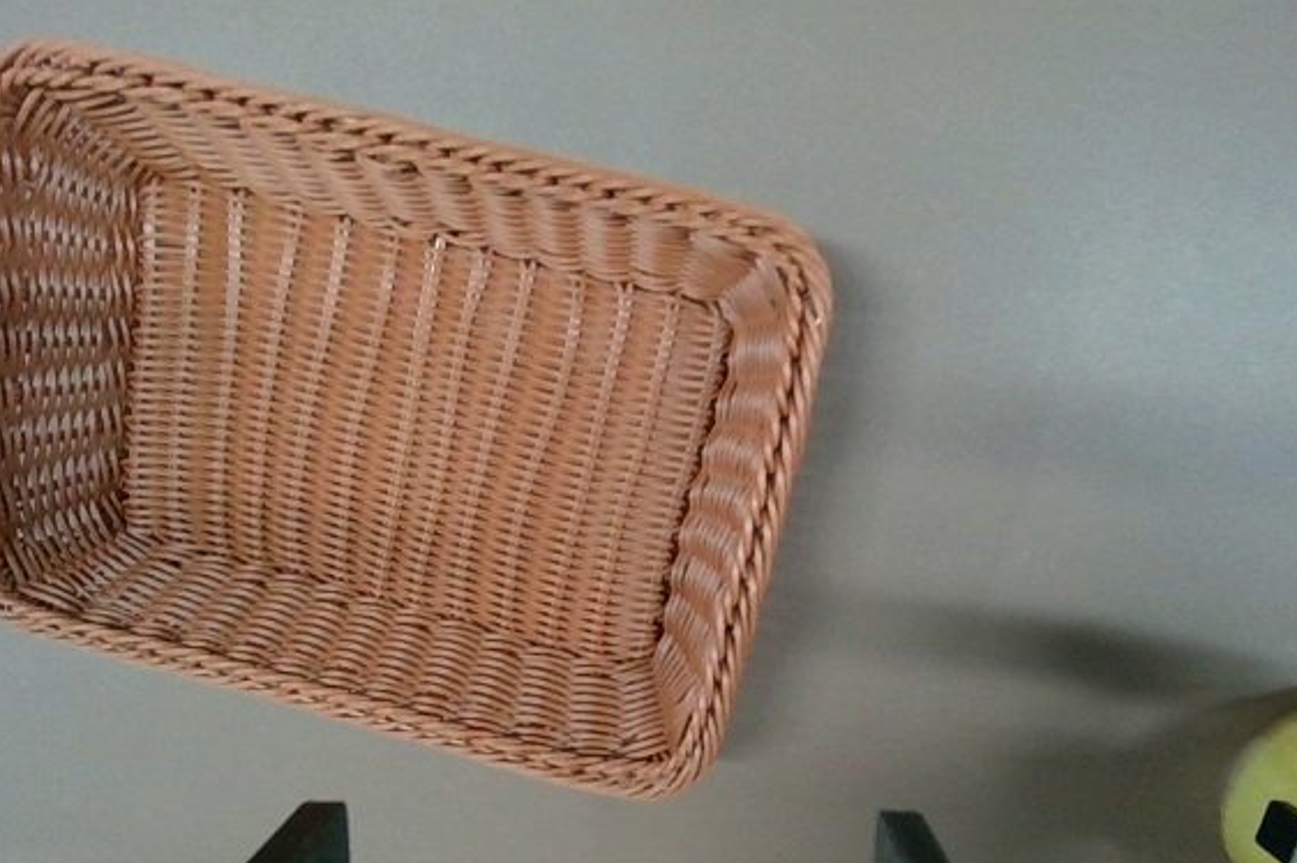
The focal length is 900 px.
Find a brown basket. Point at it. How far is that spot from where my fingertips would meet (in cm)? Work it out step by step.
Where the fingertips would meet: at (613, 858), depth ≈ 16.4 cm
Brown basket: at (381, 423), depth ≈ 41.5 cm
Forward = object depth − fingertip depth = 41.5 − 16.4 = 25.1 cm
Right of the fingertips ≈ -12.3 cm
Down from the fingertips ≈ -10.7 cm
Total distance = √(forward² + right² + down²) = √(25.1² + (-12.3)² + (-10.7)²) = 29.9 cm
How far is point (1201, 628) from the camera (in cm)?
41.0
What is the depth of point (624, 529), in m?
0.415
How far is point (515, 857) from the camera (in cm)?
46.6
